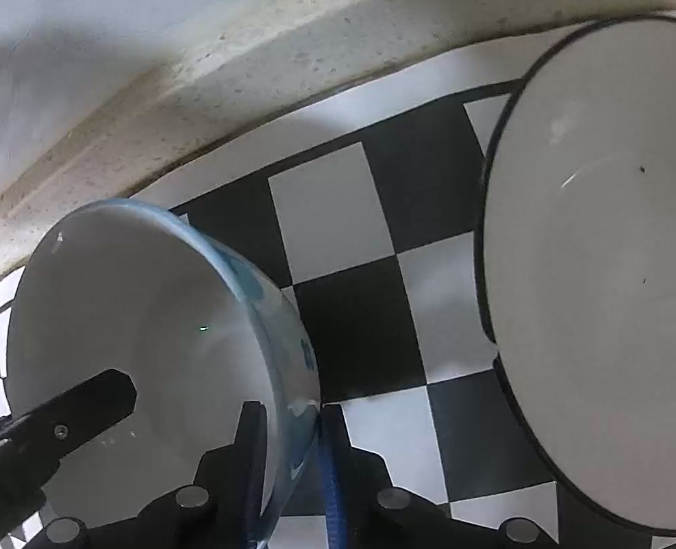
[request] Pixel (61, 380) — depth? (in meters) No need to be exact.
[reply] Around 0.14 m
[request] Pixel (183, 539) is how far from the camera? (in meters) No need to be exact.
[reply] Around 0.06 m
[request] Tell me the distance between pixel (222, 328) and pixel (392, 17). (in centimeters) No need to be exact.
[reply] Around 13 cm
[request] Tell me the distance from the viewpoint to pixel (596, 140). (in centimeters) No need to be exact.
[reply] Around 11 cm
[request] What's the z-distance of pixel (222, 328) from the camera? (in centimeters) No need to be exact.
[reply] Around 15 cm
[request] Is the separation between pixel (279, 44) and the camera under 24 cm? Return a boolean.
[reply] True
